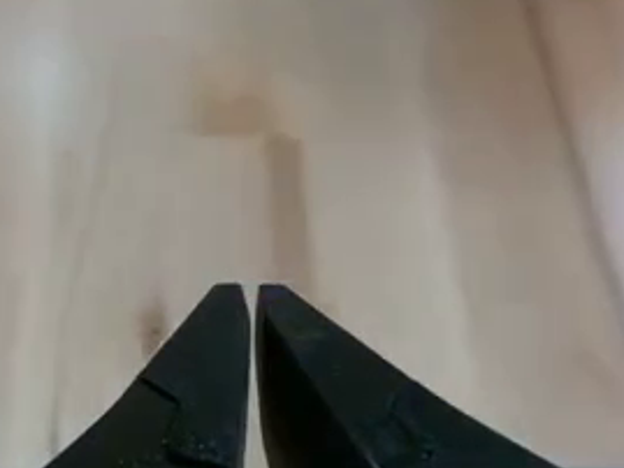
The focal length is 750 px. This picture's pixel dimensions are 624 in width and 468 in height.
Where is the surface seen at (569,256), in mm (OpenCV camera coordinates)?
(75, 6, 242)

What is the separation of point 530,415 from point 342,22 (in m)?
0.14

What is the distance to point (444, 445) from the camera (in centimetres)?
6.7

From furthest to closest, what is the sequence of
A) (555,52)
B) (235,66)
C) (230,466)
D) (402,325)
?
1. (555,52)
2. (235,66)
3. (402,325)
4. (230,466)

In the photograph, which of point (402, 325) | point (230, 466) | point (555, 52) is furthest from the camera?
point (555, 52)

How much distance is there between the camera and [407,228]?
0.24 meters

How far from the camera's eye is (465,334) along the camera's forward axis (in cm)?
22.6

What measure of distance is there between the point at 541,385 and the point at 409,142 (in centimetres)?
8.2

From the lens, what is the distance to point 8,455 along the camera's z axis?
0.619 feet

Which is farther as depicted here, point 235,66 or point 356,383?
point 235,66

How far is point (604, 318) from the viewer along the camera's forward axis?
0.24 m

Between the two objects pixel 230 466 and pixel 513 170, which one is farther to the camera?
pixel 513 170

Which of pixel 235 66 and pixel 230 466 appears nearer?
pixel 230 466

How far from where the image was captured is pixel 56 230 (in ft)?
0.70

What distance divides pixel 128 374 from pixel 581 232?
0.467 ft

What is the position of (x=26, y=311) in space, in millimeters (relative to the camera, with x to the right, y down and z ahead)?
(-80, 22, 204)

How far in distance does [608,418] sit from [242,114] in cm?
13.6

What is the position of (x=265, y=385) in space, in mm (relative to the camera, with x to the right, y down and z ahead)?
(-6, 19, 94)

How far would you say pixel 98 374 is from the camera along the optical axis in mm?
201

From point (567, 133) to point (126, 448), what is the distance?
0.742 feet

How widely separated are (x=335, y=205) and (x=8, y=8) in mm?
128

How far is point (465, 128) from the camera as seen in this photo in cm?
25.4

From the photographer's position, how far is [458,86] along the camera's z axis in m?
0.26
